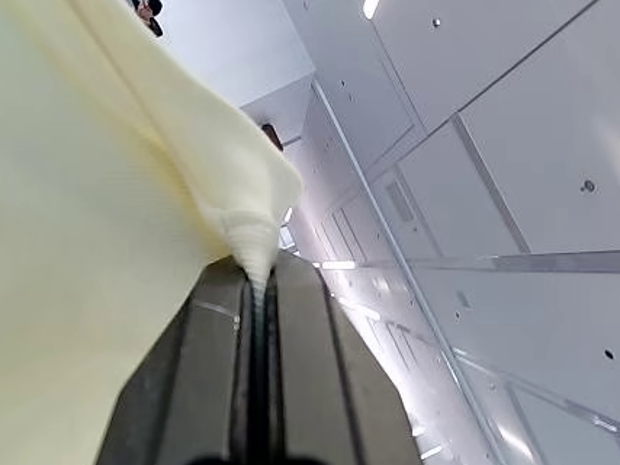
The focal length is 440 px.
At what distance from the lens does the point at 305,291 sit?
0.243 ft

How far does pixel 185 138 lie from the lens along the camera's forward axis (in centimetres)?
8.7

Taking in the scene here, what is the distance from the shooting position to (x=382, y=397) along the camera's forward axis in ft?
0.204

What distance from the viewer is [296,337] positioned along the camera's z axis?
6.6 cm
